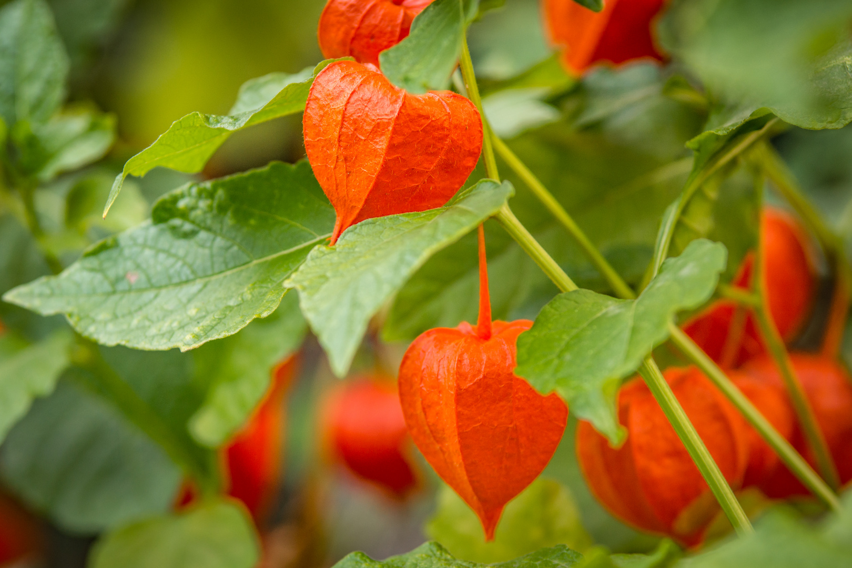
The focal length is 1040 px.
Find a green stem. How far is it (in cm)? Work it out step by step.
Location: (797, 394)
Edges: (761, 294), (836, 489)
Apparent size = √((836 - 761)² + (489 - 294)²) = 209 px
Actual size ≈ 6.7 cm
Distance from the camera = focal length · actual size / apparent size = 1040 · 6.7 / 209 = 33.3 cm
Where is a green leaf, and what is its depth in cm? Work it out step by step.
Location: (192, 263)
Edges: (9, 302), (328, 204)
Apparent size = √((328 - 9)² + (302 - 204)²) = 334 px
Actual size ≈ 8.8 cm
Distance from the camera = focal length · actual size / apparent size = 1040 · 8.8 / 334 = 27.4 cm
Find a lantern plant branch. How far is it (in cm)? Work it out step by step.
Location: (756, 418)
Edges: (669, 326), (839, 508)
Apparent size = √((839 - 669)² + (508 - 326)²) = 249 px
Actual size ≈ 7.0 cm
Distance from the camera = focal length · actual size / apparent size = 1040 · 7.0 / 249 = 29.2 cm
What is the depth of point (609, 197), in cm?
36.4
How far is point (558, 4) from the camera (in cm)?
37.0
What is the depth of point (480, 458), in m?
0.251
